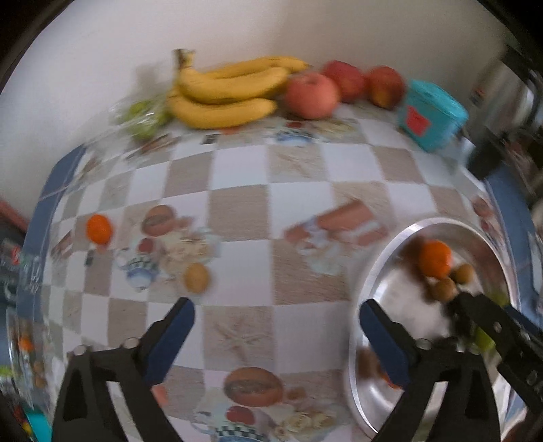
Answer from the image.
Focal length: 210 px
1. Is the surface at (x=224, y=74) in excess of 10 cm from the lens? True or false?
true
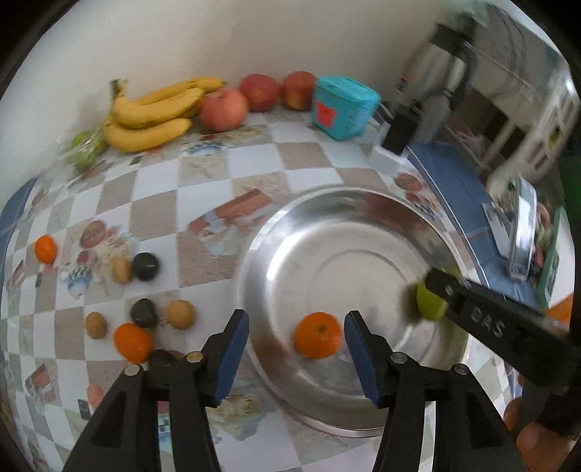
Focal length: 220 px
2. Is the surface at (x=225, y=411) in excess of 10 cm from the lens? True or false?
true
